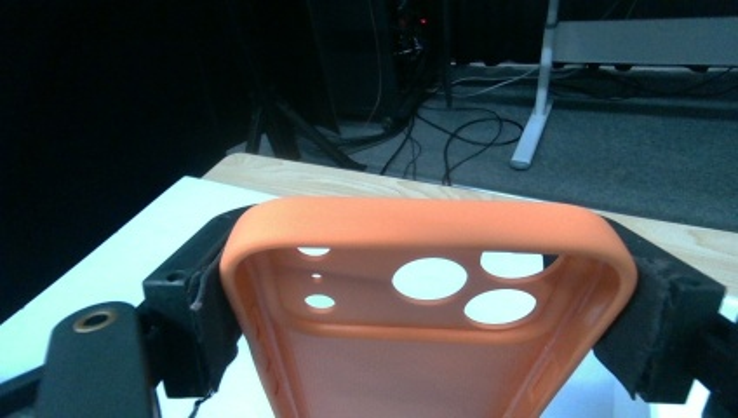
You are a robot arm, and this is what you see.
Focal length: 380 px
<question>Need depth of the point at (101, 171) from the camera. Tell me briefly.</question>
<answer>I'd say 1.0 metres.</answer>
<question>Does the point at (124, 288) lie farther from the camera than the point at (590, 234)? Write 1 for yes and 0 for no.</question>
<answer>1</answer>
<question>So how far away from us is the point at (561, 188) in this picture? Tell me briefly.</question>
<answer>About 1.3 metres from the camera.</answer>
<question>Of the two, the point at (491, 46) and the point at (507, 148), which is closest to the camera? Tell me briefly.</question>
<answer>The point at (507, 148), I think.</answer>
<question>Tell me the distance from the camera to the point at (437, 23). Tell me briefly.</question>
<answer>Close to 1.8 metres.</answer>
<question>I'm wondering how far the point at (507, 148) is from the point at (561, 188). Tell me briefly.</question>
<answer>Approximately 0.3 metres.</answer>
